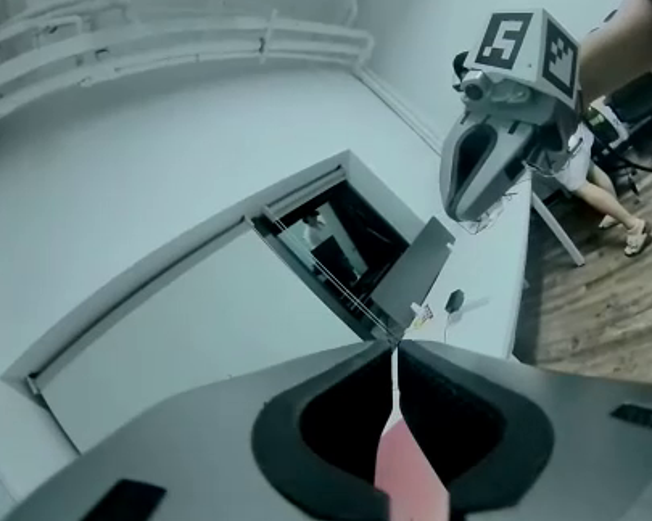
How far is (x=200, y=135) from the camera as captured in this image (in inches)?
48.96

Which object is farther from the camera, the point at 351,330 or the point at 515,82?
the point at 351,330

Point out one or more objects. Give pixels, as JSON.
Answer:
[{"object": "mat", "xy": [411, 504]}]

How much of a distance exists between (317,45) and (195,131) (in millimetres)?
1311

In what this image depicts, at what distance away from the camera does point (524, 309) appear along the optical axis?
136.9 centimetres

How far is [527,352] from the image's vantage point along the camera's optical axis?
1.119 m

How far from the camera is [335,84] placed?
195.1 centimetres

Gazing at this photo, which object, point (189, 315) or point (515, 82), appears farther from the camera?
point (189, 315)

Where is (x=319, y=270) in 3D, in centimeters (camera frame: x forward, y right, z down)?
(145.7, -3.8, 6.1)

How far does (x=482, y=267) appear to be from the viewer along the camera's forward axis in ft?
2.967

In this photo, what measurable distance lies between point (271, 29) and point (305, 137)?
0.863 m

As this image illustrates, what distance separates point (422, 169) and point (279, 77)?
142.3cm

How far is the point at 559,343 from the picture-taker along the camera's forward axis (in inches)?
37.00

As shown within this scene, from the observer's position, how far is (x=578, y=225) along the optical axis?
1266mm

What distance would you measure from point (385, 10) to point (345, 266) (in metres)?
2.658

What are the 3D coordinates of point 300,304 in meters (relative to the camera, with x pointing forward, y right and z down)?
(1.215, -0.126, 0.213)

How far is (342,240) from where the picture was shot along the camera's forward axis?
2131 millimetres
